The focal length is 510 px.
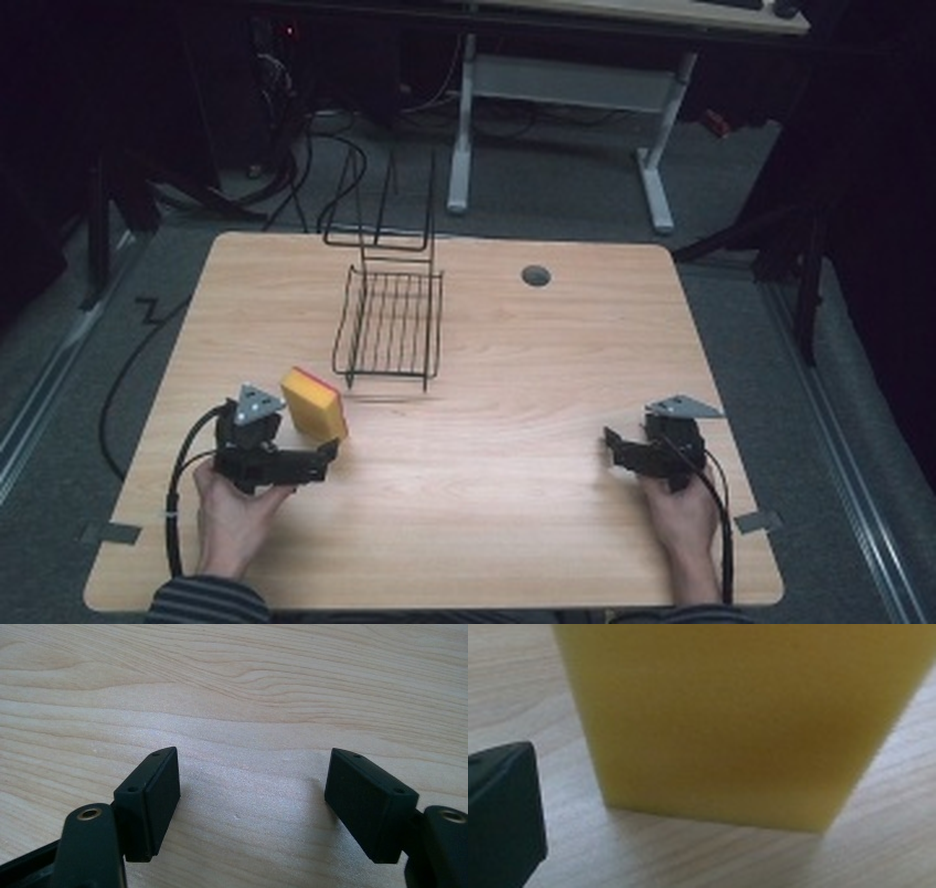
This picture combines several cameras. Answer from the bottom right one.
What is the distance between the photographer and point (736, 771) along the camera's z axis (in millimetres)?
131

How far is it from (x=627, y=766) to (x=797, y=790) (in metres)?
0.04

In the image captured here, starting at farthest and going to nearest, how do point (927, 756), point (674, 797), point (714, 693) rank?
point (927, 756)
point (674, 797)
point (714, 693)

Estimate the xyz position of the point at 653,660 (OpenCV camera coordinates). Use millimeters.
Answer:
(-9, -18, 97)

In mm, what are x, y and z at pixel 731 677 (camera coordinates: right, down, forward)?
(6, -15, 98)

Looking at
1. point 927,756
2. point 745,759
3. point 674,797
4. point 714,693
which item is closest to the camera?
point 714,693

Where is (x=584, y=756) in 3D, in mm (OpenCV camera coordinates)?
(-38, 0, 170)

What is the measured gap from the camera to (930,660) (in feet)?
0.28

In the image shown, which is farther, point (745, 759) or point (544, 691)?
point (544, 691)

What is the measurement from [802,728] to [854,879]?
0.221 feet

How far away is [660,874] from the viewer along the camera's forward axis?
15.3 cm

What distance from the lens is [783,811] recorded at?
0.15 meters

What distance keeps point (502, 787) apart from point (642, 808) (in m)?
0.08

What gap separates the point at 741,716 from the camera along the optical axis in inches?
4.31

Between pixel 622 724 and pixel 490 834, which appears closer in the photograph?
pixel 490 834

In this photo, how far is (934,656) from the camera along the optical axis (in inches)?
3.37

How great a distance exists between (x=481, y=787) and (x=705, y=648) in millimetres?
43

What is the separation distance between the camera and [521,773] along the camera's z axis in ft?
0.29

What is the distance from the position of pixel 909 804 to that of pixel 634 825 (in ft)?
0.29

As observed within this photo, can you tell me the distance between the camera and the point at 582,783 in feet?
0.55

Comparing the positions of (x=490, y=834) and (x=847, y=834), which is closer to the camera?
(x=490, y=834)

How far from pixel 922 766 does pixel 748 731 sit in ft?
0.29

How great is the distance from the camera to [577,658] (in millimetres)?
100
